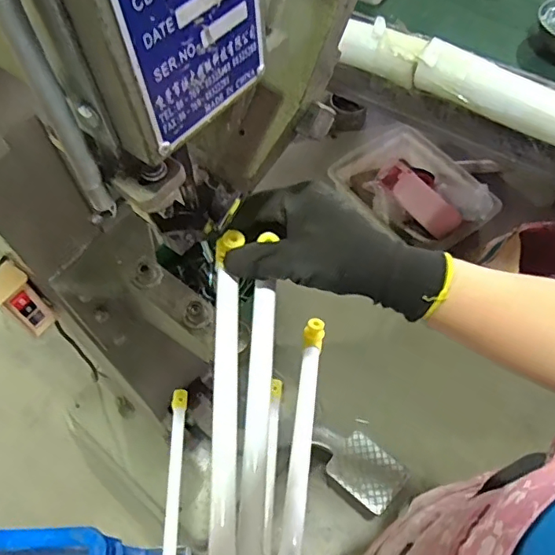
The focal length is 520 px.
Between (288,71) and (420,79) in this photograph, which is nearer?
(288,71)

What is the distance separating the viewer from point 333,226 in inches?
13.63

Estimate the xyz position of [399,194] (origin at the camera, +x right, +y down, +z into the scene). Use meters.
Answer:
(0.381, -0.258, 1.608)

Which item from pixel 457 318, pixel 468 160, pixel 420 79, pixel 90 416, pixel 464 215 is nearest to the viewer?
pixel 457 318

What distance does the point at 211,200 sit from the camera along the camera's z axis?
1.150 ft

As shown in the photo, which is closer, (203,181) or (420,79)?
(203,181)

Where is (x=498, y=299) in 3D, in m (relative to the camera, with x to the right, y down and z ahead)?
(0.146, 0.015, 0.341)

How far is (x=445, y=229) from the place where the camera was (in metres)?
1.610

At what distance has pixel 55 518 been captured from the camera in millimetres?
1355

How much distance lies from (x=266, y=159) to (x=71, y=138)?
0.115 meters

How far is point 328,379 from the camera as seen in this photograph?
1390 millimetres

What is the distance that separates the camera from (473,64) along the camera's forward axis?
81.5 cm

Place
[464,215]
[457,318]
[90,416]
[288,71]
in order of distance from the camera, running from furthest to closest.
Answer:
[464,215] > [90,416] > [457,318] > [288,71]

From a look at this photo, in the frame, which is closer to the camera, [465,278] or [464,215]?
[465,278]

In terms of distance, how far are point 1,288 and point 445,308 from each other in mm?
544

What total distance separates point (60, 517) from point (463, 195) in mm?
1503

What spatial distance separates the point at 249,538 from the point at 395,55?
2.567 ft

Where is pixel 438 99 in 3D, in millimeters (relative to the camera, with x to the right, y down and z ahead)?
(273, -303, 877)

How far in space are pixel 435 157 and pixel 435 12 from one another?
3.008 ft

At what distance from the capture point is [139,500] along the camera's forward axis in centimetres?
125.8

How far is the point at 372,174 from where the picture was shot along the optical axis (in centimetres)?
186.6

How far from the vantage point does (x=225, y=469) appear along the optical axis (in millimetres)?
329

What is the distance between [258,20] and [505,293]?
23.4 cm
